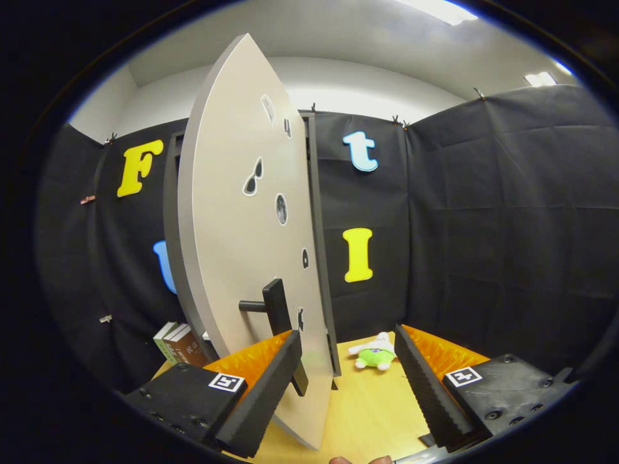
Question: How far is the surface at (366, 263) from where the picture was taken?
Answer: 122.3 centimetres

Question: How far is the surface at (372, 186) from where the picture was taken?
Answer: 123.7 centimetres

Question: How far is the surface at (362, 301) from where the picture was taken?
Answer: 121.6 centimetres

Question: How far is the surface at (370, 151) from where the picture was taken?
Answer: 124.4 centimetres

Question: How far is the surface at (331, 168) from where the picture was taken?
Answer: 118.0 centimetres

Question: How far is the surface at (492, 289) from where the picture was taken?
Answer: 65.3 centimetres

